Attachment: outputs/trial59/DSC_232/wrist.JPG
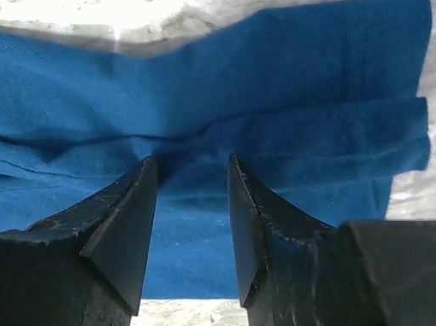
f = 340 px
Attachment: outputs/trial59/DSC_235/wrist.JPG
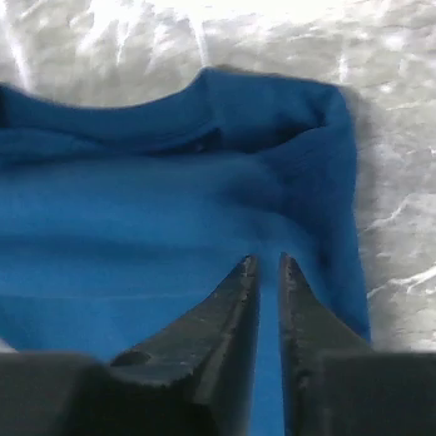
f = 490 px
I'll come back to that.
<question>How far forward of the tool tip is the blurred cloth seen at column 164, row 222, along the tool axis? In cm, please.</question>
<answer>5.5 centimetres</answer>
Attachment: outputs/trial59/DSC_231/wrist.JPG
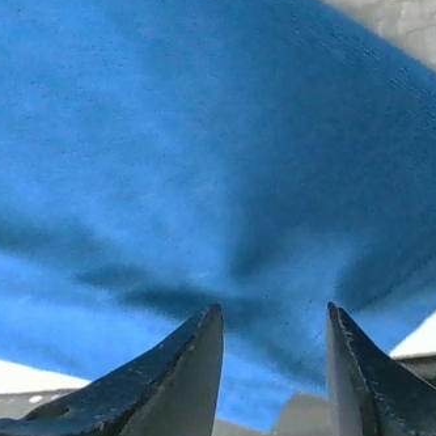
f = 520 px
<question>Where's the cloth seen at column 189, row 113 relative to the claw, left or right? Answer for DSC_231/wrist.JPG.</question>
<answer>Left</answer>
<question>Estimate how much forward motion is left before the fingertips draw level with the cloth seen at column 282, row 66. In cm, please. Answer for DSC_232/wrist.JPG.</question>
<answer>2.0 centimetres</answer>
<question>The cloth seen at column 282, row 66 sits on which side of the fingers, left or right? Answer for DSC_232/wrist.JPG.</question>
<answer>Right</answer>
